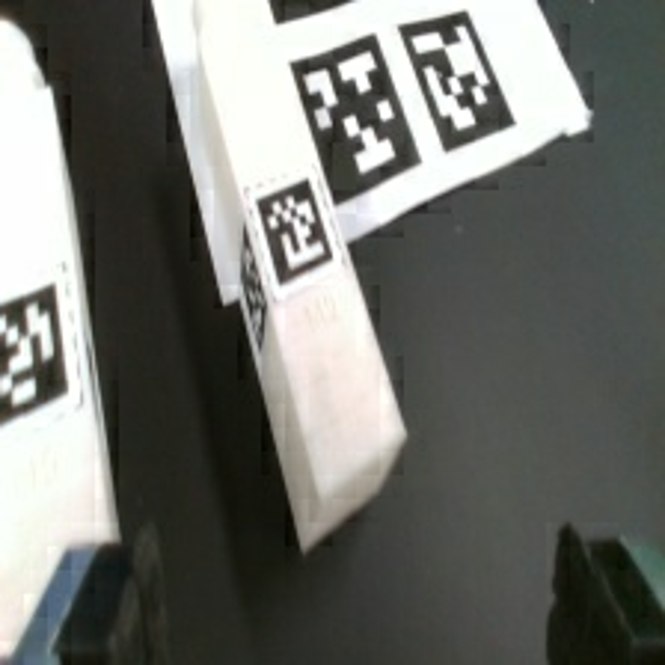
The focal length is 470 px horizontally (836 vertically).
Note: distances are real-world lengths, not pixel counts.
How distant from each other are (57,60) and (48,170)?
0.213 ft

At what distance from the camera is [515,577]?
170mm

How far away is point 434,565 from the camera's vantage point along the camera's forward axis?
0.540 feet

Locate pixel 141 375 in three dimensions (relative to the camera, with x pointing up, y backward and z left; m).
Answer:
(-0.009, -0.160, 0.067)

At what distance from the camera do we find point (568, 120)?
25.5 centimetres

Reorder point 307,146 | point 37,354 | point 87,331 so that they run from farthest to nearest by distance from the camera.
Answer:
point 307,146 > point 87,331 > point 37,354

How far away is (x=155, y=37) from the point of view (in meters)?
0.205

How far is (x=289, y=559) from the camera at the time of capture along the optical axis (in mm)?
154

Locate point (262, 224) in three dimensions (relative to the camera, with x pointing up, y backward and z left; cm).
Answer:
(1.9, -15.4, 2.5)

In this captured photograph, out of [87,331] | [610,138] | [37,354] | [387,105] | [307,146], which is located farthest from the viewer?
[610,138]

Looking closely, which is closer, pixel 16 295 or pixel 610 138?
pixel 16 295

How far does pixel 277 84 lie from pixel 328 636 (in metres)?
0.110

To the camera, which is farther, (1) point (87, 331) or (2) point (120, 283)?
(2) point (120, 283)

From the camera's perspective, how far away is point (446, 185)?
22.0cm

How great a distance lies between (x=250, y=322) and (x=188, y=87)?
7.3cm

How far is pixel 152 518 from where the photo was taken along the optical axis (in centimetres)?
14.8

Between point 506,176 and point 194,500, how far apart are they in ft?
0.551

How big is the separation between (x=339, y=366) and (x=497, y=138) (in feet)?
0.450

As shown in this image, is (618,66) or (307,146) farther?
(618,66)

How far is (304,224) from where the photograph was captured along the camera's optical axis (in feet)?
0.518

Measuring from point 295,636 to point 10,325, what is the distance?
0.311 ft

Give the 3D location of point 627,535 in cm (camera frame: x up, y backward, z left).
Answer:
(-4.7, -18.6, -11.5)

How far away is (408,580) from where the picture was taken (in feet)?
0.528
